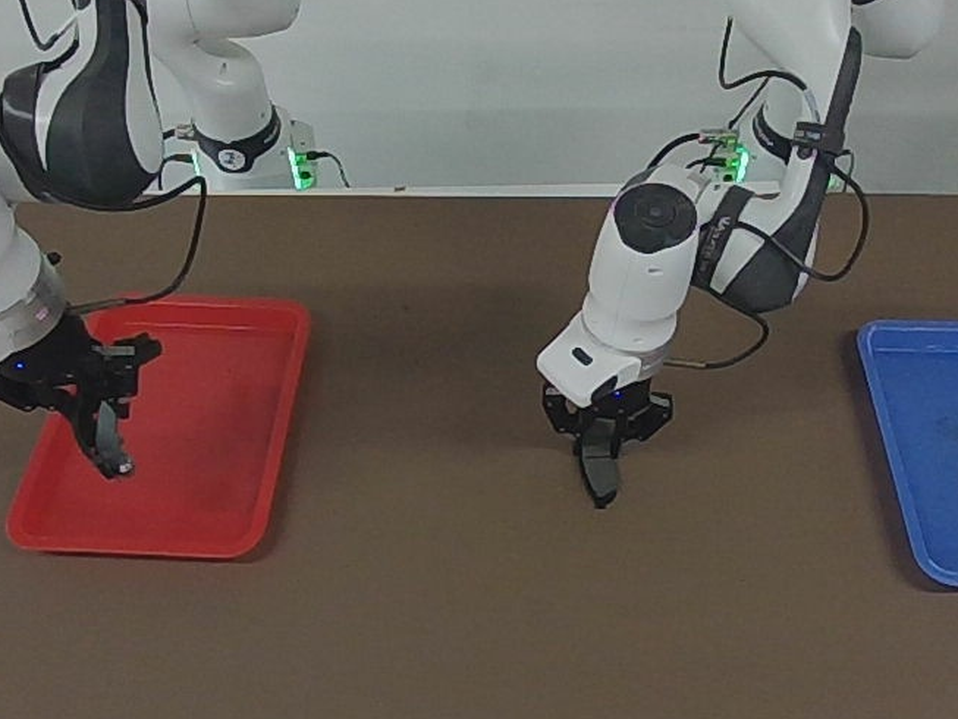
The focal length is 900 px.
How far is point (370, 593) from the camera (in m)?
0.910
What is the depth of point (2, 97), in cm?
61.6
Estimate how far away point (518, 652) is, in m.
0.878
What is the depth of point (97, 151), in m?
0.622
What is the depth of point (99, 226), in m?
1.203
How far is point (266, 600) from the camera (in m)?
0.901
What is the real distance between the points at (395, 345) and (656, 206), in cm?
45.5
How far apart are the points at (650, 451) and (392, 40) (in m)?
1.111
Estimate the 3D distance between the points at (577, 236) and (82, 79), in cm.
69.4
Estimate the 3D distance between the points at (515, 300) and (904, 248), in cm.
52.6
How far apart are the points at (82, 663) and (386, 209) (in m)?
0.668
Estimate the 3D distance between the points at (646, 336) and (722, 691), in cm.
35.2
